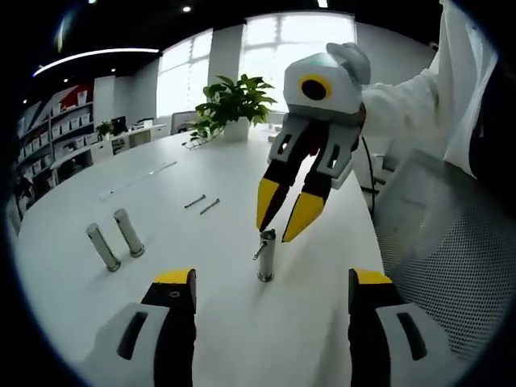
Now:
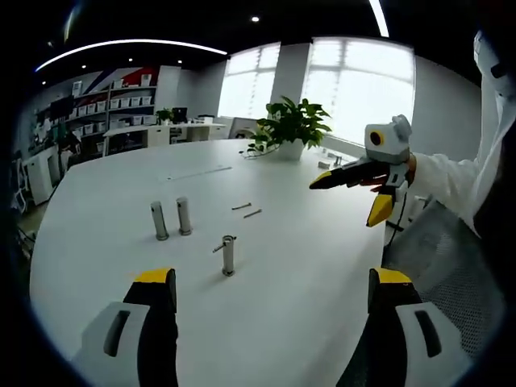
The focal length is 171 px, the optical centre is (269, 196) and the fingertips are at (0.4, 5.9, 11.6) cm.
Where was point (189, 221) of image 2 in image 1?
[137, 238]
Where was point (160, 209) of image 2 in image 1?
[99, 233]
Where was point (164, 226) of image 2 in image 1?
[110, 254]
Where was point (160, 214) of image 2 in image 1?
[100, 240]
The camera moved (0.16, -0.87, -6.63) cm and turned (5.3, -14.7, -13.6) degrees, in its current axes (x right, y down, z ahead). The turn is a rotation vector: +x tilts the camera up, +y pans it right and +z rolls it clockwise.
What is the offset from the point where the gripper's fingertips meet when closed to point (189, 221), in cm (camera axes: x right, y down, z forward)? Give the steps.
Match in image 1: (137, 238)
Lens distortion: too large to triangulate
Depth by eye ≈ 27.5 cm
Right of the camera ≈ -14.1 cm
Down from the camera ≈ 4.3 cm
Offset = (right, down, depth) - fingertips = (-14.1, 4.3, 27.5) - (0.4, 5.9, 11.6) = (-14.5, -1.6, 15.9) cm
Between the fingers? no
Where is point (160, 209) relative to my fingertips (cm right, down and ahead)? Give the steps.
Match in image 1: (99, 233)
Lens distortion: too large to triangulate
Depth by eye ≈ 23.6 cm
Right of the camera ≈ -17.6 cm
Down from the camera ≈ 2.0 cm
Offset = (right, down, depth) - fingertips = (-17.6, 2.0, 23.6) - (0.4, 5.9, 11.6) = (-18.0, -3.9, 12.0) cm
Between the fingers? no
